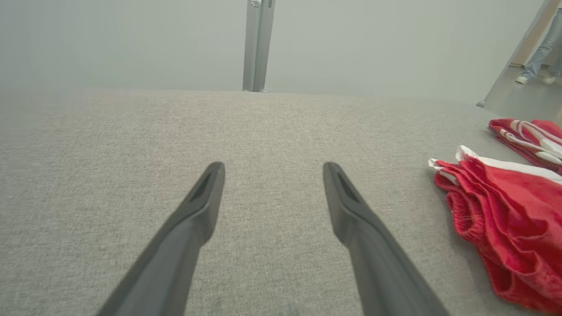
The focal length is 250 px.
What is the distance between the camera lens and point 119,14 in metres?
0.54

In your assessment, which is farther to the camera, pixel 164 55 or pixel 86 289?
pixel 164 55

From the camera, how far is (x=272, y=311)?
0.505 feet

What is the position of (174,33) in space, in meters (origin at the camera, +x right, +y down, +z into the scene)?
(-0.270, -0.318, 0.600)

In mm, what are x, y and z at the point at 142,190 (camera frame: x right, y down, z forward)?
(-119, 28, 205)

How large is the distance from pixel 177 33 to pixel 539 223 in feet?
2.37

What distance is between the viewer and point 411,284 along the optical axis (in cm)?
6.2

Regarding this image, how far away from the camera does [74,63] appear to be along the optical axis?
57.4 cm

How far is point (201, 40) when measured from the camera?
62.7cm

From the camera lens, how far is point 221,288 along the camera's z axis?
0.517ft

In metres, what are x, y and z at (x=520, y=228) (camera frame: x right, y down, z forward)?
(0.199, 0.059, 0.205)

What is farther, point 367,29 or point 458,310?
point 367,29

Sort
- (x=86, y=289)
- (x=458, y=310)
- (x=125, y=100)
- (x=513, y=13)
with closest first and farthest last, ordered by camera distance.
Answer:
(x=86, y=289)
(x=458, y=310)
(x=125, y=100)
(x=513, y=13)

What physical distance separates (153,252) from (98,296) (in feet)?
0.41

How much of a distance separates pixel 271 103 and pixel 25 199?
1.014 feet

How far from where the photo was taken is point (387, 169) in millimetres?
282

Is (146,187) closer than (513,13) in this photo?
Yes

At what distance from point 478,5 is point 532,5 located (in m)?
0.23

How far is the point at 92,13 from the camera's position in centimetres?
52.6

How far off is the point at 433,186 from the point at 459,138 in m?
0.17

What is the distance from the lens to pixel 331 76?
31.71 inches

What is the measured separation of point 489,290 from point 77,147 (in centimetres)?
38.8

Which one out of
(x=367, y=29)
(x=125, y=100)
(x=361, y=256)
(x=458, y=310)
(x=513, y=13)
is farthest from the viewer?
(x=513, y=13)
